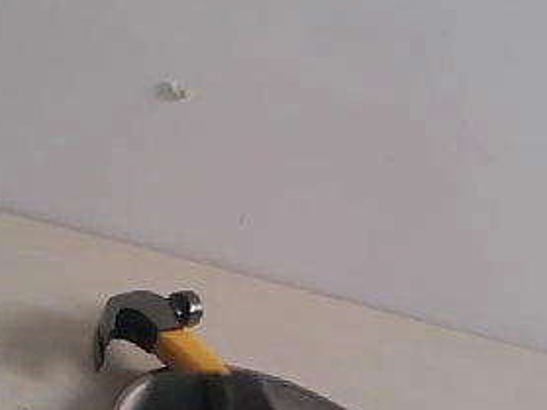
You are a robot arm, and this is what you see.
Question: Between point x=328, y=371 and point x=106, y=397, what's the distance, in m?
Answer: 0.187 metres

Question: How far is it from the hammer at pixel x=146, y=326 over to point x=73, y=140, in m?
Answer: 0.179 metres

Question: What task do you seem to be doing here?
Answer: I seem to be reaching for or handling a hammer on a pale surface.

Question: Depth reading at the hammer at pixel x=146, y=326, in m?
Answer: 0.556 metres

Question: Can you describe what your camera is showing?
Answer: A claw hammer with a black and yellow handle is on a pale surface in front of a plain whitish wall with a small blemish, and a dark, blurry curved shape is at the bottom edge.

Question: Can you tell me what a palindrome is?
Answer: A palindrome is a word or phrase that reads the same forwards and backwards, such as 'level'.

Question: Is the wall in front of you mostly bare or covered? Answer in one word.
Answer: Bare

